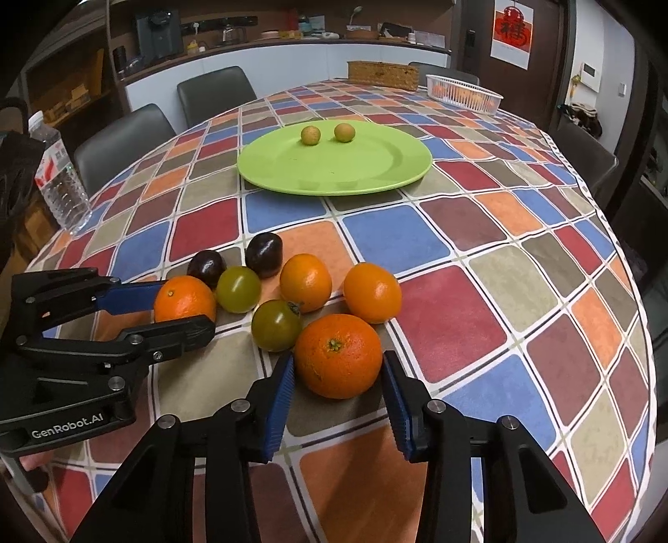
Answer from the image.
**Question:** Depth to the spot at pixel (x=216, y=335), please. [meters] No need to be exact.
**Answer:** 0.15 m.

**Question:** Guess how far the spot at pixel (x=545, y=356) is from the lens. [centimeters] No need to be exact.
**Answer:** 13 cm.

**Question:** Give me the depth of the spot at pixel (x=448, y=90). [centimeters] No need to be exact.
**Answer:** 56 cm.

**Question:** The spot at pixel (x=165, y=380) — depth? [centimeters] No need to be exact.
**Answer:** 13 cm.

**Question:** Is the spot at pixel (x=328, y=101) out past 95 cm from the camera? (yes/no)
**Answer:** No.

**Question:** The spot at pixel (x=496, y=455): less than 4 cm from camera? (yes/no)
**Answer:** No.

